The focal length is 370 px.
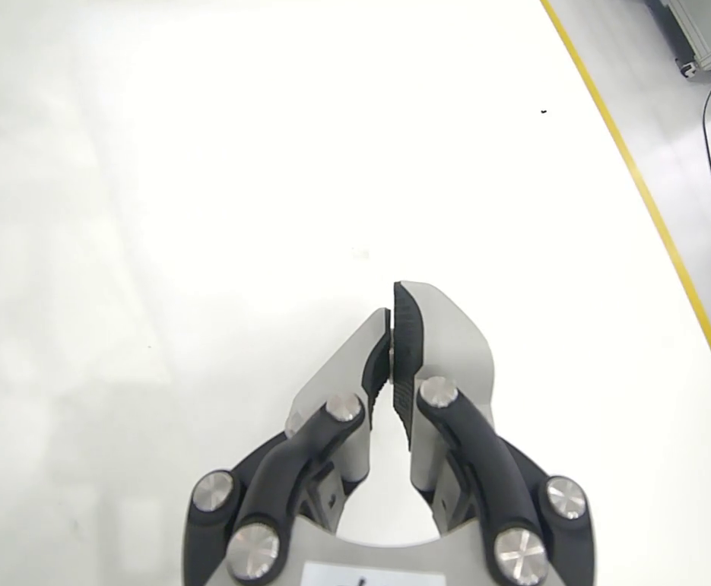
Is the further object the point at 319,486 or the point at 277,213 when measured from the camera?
the point at 277,213

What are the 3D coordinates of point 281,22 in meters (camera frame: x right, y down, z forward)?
(-0.044, -0.165, 0.216)

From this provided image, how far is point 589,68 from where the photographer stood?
1630 millimetres

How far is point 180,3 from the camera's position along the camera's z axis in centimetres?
19.9

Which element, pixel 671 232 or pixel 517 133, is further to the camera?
pixel 671 232

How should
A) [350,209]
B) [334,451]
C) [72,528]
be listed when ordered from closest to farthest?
[334,451] → [72,528] → [350,209]

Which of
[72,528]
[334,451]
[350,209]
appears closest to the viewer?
[334,451]

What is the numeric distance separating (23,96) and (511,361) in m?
0.29

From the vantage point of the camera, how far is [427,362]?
8.9cm

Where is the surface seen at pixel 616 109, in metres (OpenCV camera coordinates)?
(1.276, -0.906, 1.642)

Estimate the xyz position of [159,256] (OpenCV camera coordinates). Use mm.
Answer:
(-90, -18, 169)

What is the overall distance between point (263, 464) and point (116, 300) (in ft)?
0.42

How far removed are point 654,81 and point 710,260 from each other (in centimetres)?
104.2

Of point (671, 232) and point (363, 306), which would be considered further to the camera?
point (671, 232)

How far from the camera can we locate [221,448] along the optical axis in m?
0.16

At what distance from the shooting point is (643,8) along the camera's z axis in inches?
78.54

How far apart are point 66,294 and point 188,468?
91 mm

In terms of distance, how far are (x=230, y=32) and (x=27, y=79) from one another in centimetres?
10.5

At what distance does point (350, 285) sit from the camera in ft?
0.64

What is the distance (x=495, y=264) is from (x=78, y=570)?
0.847 feet

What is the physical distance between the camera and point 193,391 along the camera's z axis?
0.527ft

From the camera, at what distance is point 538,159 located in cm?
26.3

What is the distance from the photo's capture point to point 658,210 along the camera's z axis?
62.32 inches
